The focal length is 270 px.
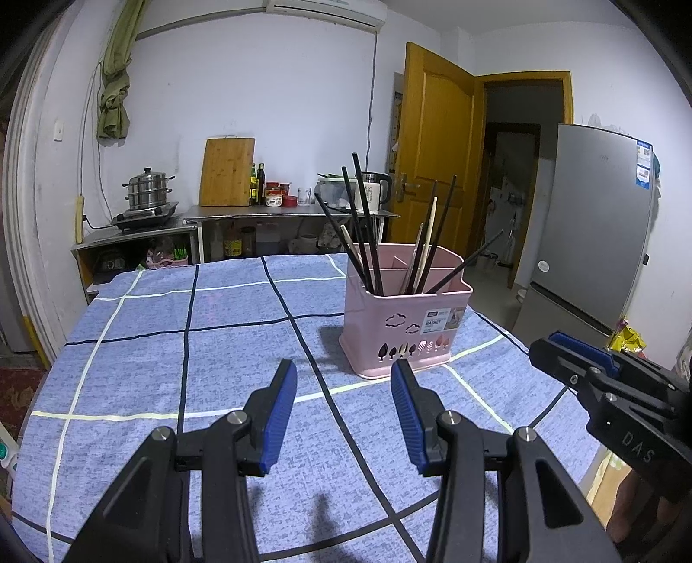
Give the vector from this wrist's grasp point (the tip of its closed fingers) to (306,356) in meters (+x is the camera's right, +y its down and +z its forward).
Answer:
(-0.046, 0.041, 0.206)

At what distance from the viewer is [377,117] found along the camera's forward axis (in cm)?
160.4

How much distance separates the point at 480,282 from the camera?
8.951 ft

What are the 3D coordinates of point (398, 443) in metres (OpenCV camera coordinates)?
(0.055, 0.139, 0.224)

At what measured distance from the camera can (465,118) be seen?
1.470m

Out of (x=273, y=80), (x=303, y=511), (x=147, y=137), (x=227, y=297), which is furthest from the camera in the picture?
(x=273, y=80)

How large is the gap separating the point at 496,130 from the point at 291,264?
11.638 feet

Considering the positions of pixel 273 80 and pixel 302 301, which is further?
pixel 273 80

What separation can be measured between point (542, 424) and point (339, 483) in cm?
25.5

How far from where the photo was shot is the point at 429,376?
31.8 centimetres

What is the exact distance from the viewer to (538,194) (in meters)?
2.155

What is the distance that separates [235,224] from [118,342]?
1.314m

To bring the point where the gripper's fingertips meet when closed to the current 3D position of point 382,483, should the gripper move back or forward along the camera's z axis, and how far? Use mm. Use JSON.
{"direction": "forward", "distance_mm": 55}

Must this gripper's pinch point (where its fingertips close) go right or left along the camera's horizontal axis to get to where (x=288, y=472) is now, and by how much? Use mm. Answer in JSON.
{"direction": "left", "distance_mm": 46}

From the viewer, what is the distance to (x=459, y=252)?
2.023m

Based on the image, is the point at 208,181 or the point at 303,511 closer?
the point at 303,511

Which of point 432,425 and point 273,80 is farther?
point 273,80

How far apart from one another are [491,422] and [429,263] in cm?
19.9

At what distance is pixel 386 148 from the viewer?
5.724 feet

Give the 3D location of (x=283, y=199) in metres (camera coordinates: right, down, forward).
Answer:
(-0.360, -0.601, 1.528)

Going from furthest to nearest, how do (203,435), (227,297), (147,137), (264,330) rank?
(147,137), (227,297), (264,330), (203,435)

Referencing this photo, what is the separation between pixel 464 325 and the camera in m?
0.426

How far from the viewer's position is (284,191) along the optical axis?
1572 millimetres

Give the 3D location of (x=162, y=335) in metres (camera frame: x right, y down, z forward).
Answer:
(-0.266, 0.056, 0.328)

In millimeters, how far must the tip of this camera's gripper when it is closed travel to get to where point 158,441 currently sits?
92

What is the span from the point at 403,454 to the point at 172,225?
4.244 ft

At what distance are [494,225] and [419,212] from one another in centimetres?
240.2
